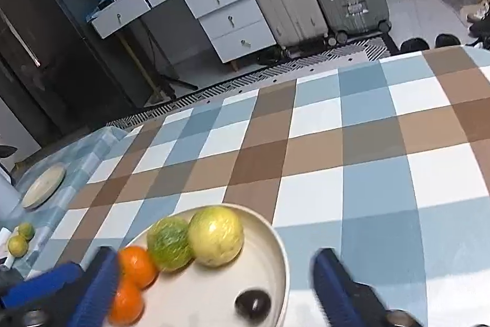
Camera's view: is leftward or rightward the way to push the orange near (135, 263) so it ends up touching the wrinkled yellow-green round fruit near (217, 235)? Rightward.
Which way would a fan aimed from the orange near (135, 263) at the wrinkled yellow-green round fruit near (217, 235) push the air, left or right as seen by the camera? Right.
